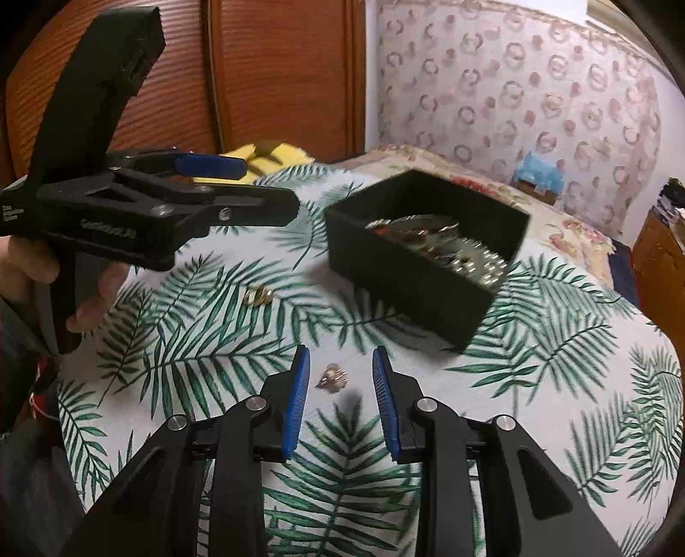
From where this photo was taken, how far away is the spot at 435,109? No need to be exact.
160 cm
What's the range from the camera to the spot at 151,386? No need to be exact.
14 cm
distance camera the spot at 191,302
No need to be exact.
20 cm
